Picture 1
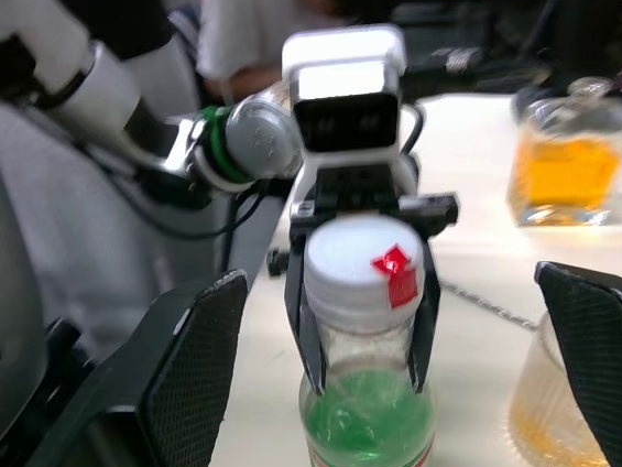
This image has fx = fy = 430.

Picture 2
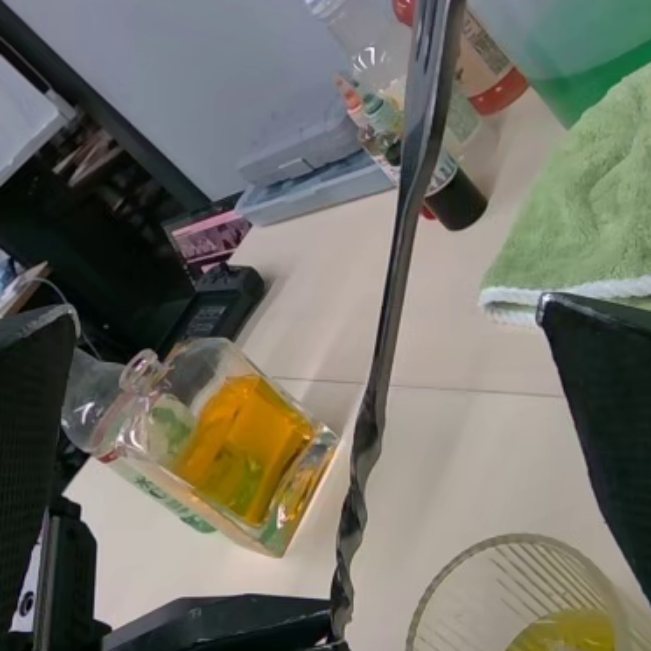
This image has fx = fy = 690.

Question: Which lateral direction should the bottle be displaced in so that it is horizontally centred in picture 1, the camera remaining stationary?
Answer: left

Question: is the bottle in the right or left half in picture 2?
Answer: left

